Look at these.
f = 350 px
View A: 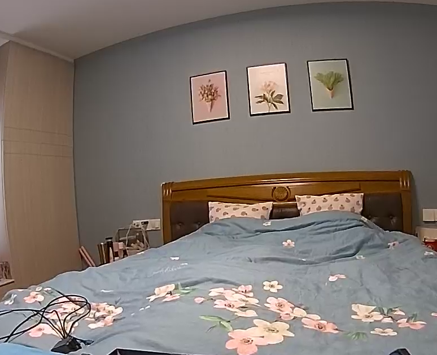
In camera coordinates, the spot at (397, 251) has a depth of 1.50 metres.
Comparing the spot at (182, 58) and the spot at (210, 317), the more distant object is the spot at (182, 58).
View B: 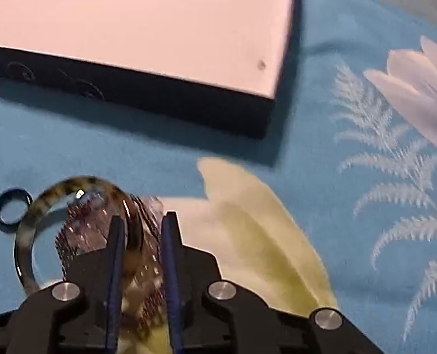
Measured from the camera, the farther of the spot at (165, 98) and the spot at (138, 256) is the spot at (165, 98).
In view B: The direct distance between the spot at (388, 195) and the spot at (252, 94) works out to 0.09 metres.
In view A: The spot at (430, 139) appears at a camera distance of 2.13 metres.
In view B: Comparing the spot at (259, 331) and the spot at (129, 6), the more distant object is the spot at (129, 6).
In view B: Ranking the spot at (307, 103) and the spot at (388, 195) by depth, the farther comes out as the spot at (307, 103).
